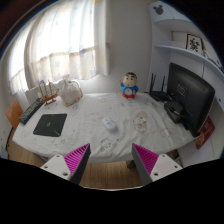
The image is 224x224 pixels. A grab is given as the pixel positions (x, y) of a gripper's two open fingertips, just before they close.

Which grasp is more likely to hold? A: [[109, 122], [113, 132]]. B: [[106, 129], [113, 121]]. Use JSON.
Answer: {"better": "B", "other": "finger_hits_object"}

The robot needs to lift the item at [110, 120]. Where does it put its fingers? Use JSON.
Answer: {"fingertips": [[105, 129], [117, 125]]}

